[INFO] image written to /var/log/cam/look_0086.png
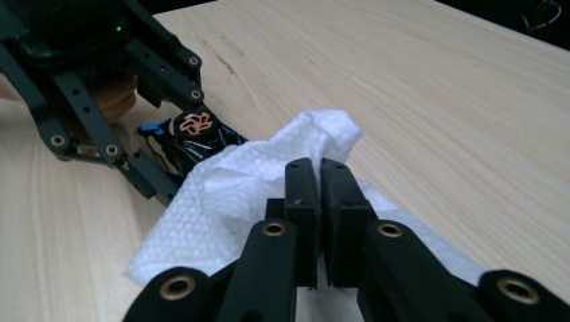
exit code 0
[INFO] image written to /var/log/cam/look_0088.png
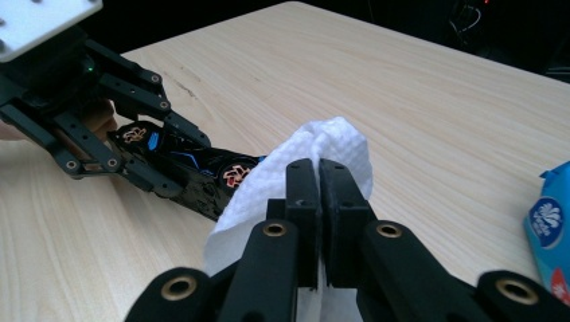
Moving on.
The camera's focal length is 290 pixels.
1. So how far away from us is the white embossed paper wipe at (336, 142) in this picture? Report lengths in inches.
5.2
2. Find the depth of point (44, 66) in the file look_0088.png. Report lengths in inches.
6.7
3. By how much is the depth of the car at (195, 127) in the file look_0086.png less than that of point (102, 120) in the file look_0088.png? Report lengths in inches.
2.5
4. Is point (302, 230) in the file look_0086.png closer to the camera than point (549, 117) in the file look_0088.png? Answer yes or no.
Yes.
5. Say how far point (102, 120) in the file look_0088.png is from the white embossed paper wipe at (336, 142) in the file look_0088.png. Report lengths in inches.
7.8
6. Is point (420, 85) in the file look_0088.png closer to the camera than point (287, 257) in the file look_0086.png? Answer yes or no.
No.
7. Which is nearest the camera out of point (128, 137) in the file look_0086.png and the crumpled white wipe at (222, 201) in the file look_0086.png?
crumpled white wipe at (222, 201) in the file look_0086.png
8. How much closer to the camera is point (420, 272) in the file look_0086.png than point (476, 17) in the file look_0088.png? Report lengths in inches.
57.7
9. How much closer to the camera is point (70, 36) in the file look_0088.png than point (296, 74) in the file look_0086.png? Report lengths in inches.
5.0
